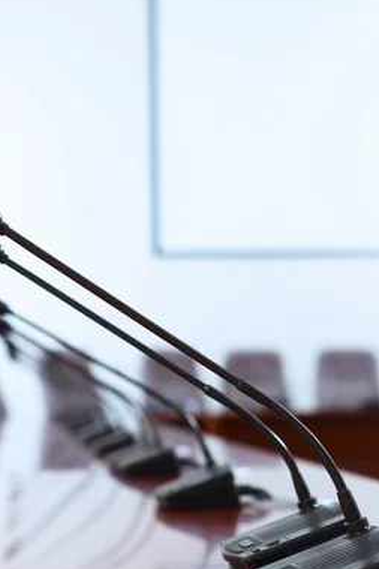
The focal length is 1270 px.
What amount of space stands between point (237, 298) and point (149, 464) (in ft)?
20.9

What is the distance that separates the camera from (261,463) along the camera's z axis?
317 cm

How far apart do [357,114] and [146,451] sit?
21.6 ft

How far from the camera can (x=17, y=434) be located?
4.82 meters

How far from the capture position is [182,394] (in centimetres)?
810

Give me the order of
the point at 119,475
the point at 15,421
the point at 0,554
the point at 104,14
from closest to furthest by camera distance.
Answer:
the point at 0,554 < the point at 119,475 < the point at 15,421 < the point at 104,14

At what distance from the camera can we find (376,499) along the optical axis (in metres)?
2.22

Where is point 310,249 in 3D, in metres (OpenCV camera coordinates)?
(0.87, -0.25, 9.11)

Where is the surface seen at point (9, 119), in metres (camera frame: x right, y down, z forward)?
(-1.28, -1.17, 9.05)

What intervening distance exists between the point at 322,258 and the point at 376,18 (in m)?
1.75

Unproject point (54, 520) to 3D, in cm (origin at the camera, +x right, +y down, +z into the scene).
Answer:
(-21, 37, 196)

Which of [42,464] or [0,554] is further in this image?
[42,464]

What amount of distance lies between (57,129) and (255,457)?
5.96 m

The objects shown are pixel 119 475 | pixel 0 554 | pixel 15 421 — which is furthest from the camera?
pixel 15 421

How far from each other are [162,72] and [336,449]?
11.0 ft

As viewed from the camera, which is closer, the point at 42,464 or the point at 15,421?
the point at 42,464

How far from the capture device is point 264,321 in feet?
30.0

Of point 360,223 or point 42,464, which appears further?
point 360,223

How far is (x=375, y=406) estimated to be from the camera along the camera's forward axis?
7.97 meters

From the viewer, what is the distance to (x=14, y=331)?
2994 millimetres

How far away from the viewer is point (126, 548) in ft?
5.33

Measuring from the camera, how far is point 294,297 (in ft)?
30.1

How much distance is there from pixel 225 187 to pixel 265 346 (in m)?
1.17
